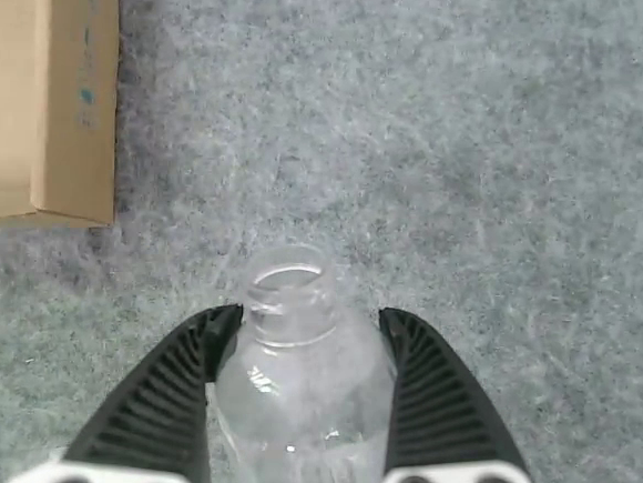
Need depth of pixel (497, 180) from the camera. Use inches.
8.4 inches
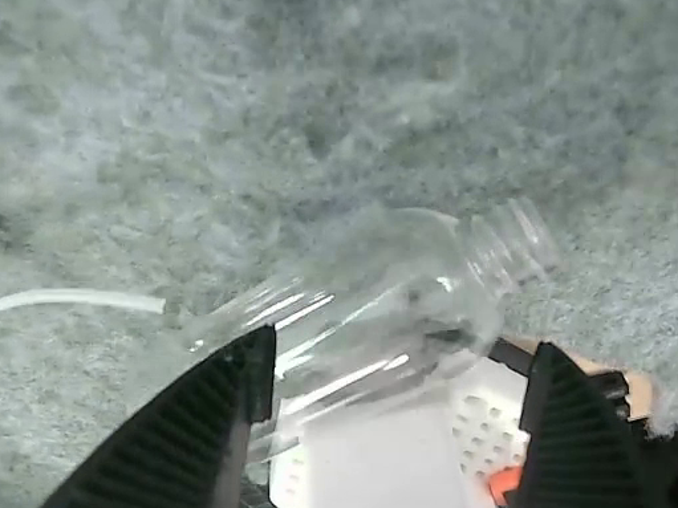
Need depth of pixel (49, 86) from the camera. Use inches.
5.4 inches
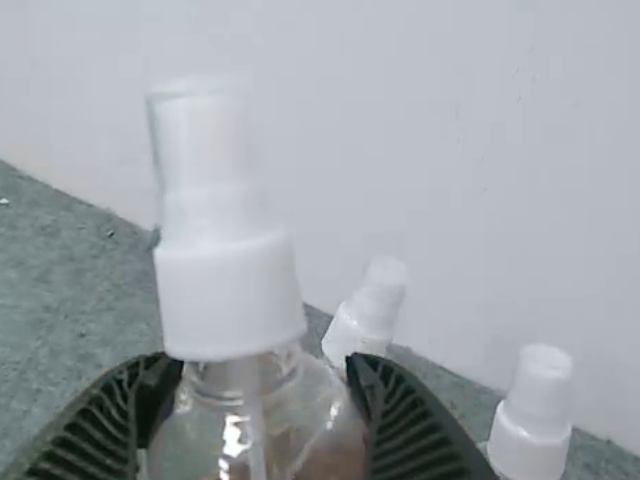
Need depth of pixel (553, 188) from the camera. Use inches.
13.4 inches
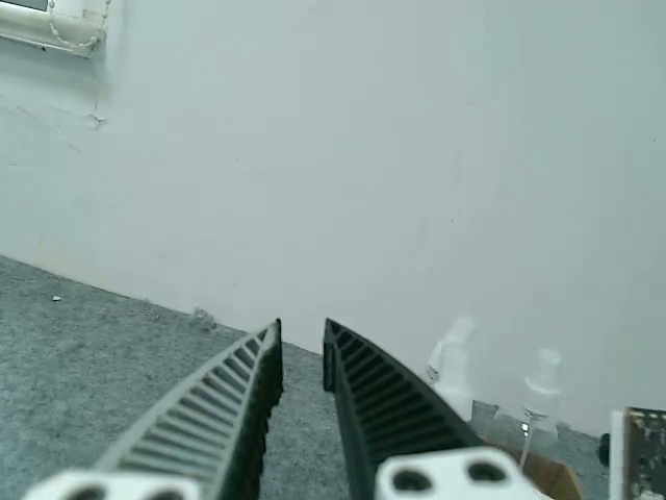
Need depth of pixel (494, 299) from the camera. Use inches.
21.1 inches
